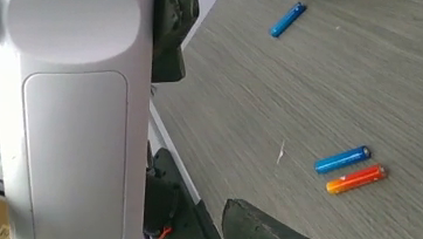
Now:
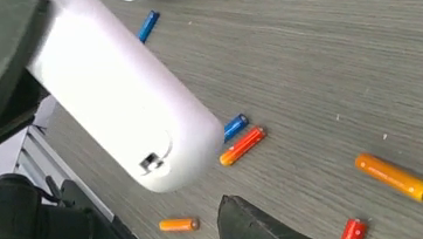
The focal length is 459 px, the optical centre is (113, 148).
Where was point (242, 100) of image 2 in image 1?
[370, 130]
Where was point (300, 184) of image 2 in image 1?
out of view
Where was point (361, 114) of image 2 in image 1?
out of view
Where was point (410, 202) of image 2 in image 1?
out of view
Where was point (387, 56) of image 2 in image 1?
out of view
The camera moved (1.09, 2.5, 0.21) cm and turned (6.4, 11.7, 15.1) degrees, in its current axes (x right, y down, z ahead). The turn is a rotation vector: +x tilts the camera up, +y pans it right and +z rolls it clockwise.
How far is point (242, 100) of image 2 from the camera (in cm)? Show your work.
Match in image 1: (370, 130)
Lens distortion: small
Corrected for the turn = (370, 130) rotated by (-6.4, -11.7, -15.1) degrees = (252, 131)
Parallax in y = 131 - 100 = 31 px
Pixels from centre = 131 - 148 = -17 px
Depth = (focal length · move down - pixels from centre · move ahead) / parallax = (459 · 2.5 - (-17) · 0.21) / 31 = (1147.5 - (-3.57)) / 31 = 1151.07 / 31 = 37.1 cm
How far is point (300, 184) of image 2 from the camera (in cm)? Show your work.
Match in image 1: out of view, so can't triangulate
Estimated depth ≈ 30.9 cm
